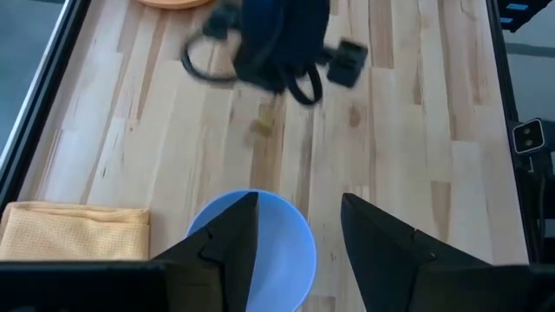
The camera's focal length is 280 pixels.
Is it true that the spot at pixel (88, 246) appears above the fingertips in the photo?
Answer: No.
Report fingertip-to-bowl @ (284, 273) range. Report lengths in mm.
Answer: ~291 mm.
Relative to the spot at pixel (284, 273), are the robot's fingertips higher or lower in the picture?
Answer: Higher.
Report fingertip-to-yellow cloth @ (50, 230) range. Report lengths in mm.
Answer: ~400 mm.
